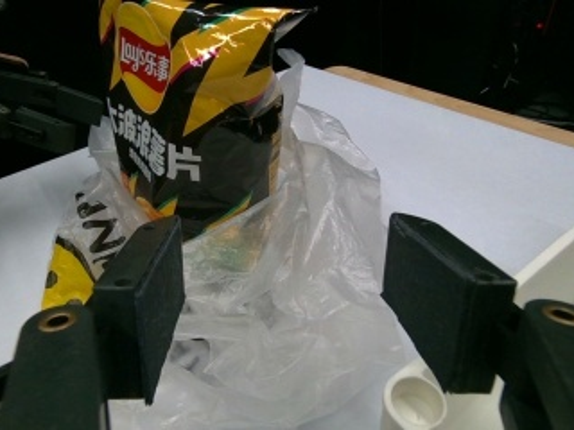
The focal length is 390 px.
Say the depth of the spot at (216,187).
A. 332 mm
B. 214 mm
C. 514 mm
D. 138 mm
B.
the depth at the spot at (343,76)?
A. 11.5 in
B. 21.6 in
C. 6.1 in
B.
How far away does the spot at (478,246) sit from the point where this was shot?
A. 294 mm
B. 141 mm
A.
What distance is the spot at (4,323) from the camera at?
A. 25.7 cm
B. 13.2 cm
A.
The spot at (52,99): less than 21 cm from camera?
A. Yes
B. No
B.
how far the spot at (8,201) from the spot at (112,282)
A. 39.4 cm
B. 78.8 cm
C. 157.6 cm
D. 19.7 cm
A.
